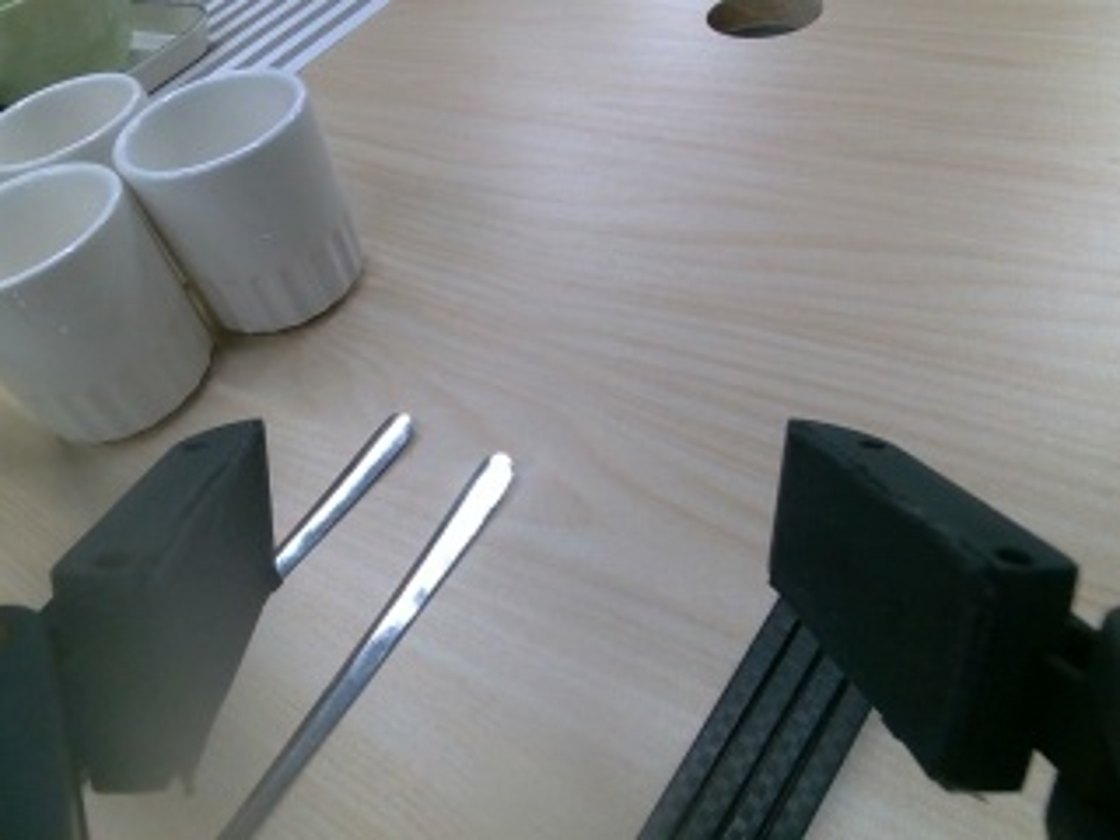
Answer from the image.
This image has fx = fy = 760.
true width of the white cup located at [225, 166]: 0.06 meters
